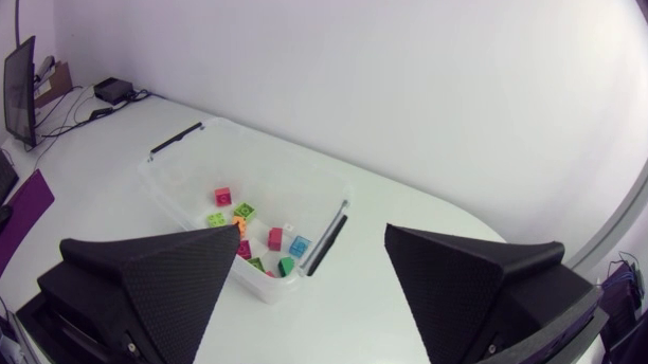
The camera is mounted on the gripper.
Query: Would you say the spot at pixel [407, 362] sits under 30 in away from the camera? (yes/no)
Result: yes
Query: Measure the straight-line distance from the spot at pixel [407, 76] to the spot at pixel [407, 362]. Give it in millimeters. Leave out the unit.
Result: 570
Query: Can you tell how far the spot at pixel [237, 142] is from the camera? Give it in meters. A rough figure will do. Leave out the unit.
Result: 0.40
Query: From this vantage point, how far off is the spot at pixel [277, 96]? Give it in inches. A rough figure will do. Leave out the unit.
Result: 24
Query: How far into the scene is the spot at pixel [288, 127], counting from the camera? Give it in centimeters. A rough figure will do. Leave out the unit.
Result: 67
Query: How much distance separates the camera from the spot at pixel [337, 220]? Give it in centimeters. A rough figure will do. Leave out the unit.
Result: 30
